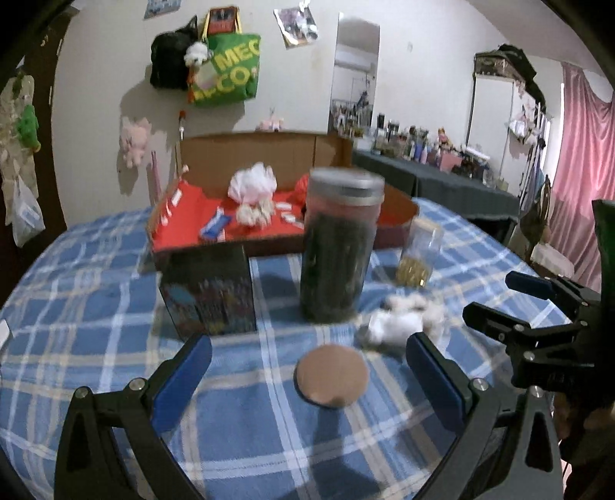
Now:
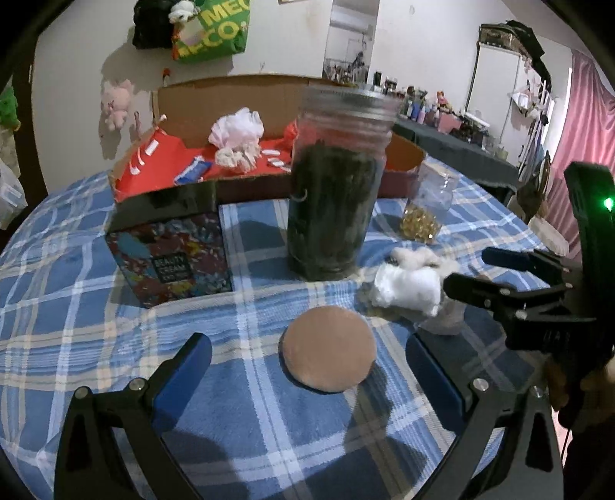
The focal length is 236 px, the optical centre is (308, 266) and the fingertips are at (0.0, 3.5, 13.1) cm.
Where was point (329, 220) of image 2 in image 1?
[333, 279]
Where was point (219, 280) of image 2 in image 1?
[247, 322]
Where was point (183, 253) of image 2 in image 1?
[221, 302]
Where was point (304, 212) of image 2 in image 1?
[313, 270]
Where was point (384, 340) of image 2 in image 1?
[376, 369]
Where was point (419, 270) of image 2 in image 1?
[405, 315]
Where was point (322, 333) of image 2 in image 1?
[327, 364]
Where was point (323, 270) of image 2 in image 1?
[329, 315]
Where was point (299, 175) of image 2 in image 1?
[308, 244]
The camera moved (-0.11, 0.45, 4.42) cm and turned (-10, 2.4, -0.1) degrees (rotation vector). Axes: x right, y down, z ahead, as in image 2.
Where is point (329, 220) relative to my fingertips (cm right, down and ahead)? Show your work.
Same point in image 1: (333, 279)
Lens distortion: small
Corrected for the turn = (333, 279) rotated by (10, -2.4, 0.1) degrees = (323, 238)
Shift in y = 238 - 220 = 18 px
Pixels from centre = 238 - 266 = -28 px
Depth = (focal length · move down - pixels from centre · move ahead) / shift = (236 · 0.45 - (-28) · 4.42) / 18 = (106.2 - (-123.76)) / 18 = 229.96 / 18 = 12.8 cm
Right of the camera = (x - centre x) · depth / focal length = (329 - 308) · 12.8 / 236 = 1.1 cm
Down from the camera = (y - centre y) · depth / focal length = (220 - 266) · 12.8 / 236 = -2.5 cm
From the fingertips = (right, down, depth) - fingertips = (1.1, -2.5, 12.8) - (0.0, 3.5, 13.1) = (1.1, -6.0, -0.3) cm
If I closed now, would that point be between the fingertips? no
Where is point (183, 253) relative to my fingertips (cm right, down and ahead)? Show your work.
Same point in image 1: (221, 302)
Lens distortion: too large to triangulate
Depth ≈ 11.6 cm
Right of the camera ≈ -6.8 cm
Down from the camera ≈ -0.7 cm
From the fingertips = (right, down, depth) - fingertips = (-6.8, -0.7, 11.6) - (0.0, 3.5, 13.1) = (-6.8, -4.2, -1.5) cm
If I closed now, would that point be between the fingertips? no
